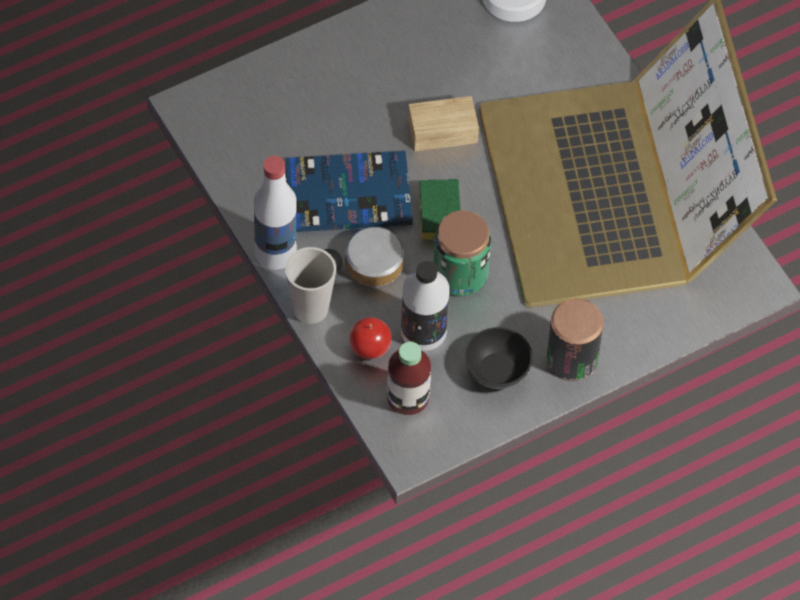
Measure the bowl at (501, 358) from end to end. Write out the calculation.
Real size ≈ 9.5 cm
Edges: (465, 358), (532, 358)
Apparent size = 532 - 465 = 67 px
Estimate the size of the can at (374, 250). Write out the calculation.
Real size ≈ 8.9 cm
Edges: (374, 227), (374, 286)
Apparent size = 286 - 227 = 59 px
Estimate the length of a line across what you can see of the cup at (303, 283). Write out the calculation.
Real size ≈ 6.2 cm
Edges: (287, 280), (331, 289)
Apparent size = √((331 - 287)² + (289 - 280)²) = 45 px
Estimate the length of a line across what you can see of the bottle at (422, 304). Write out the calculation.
Real size ≈ 6.3 cm
Edges: (402, 304), (447, 306)
Apparent size = √((447 - 402)² + (306 - 304)²) = 45 px
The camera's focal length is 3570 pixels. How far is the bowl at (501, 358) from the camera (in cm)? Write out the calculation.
Distance from the camera = focal length × real size / apparent size = 3570 × 9.5 / 67 = 506.2 cm
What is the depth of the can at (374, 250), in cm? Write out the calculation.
Distance from the camera = focal length × real size / apparent size = 3570 × 8.9 / 59 = 538.5 cm
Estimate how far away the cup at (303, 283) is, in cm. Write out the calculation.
Distance from the camera = focal length × real size / apparent size = 3570 × 6.2 / 45 = 491.9 cm
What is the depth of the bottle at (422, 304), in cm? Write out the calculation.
Distance from the camera = focal length × real size / apparent size = 3570 × 6.3 / 45 = 499.8 cm
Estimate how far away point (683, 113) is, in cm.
522.7
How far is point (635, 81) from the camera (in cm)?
534.5
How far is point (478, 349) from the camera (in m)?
5.10
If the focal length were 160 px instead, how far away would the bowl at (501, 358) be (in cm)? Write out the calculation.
Distance from the camera = focal length × real size / apparent size = 160 × 9.5 / 67 = 22.7 cm
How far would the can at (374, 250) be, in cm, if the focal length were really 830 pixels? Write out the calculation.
Distance from the camera = focal length × real size / apparent size = 830 × 8.9 / 59 = 125.2 cm
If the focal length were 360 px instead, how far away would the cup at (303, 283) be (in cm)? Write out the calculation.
Distance from the camera = focal length × real size / apparent size = 360 × 6.2 / 45 = 49.6 cm
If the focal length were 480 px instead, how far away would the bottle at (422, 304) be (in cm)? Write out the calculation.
Distance from the camera = focal length × real size / apparent size = 480 × 6.3 / 45 = 67.2 cm
